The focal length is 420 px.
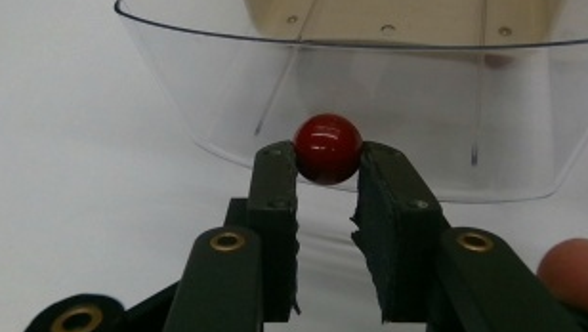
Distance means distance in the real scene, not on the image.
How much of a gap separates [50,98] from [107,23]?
0.062 metres

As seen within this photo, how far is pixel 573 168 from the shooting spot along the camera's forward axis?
0.150 m

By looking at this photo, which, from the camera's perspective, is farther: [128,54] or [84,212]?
[128,54]

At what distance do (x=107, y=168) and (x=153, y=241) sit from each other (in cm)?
4.9

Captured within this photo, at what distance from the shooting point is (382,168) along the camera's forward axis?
0.091 m

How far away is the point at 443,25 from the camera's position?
0.192 metres

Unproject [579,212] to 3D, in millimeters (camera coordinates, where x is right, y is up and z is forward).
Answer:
(97, -16, 141)

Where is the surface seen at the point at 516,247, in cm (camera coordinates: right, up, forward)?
(7.4, -2.7, 13.9)

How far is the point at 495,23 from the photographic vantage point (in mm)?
187

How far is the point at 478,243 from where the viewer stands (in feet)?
0.236

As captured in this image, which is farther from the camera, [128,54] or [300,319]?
[128,54]

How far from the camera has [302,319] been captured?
141 mm

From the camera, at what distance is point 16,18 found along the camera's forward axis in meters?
0.284

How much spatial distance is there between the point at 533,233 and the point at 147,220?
0.145 metres

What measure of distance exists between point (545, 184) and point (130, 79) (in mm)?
202

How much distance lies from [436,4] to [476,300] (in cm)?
17.9

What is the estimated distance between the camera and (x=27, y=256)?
17.5 cm

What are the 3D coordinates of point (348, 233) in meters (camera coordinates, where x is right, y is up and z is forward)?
(0.020, -0.025, 0.154)

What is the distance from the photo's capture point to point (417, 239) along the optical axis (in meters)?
0.075

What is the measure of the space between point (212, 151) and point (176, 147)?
0.019m

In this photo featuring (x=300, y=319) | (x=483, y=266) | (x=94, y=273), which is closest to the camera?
(x=483, y=266)

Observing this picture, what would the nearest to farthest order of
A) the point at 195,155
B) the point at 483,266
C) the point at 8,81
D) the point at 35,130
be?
the point at 483,266, the point at 195,155, the point at 35,130, the point at 8,81

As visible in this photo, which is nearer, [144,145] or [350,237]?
[350,237]
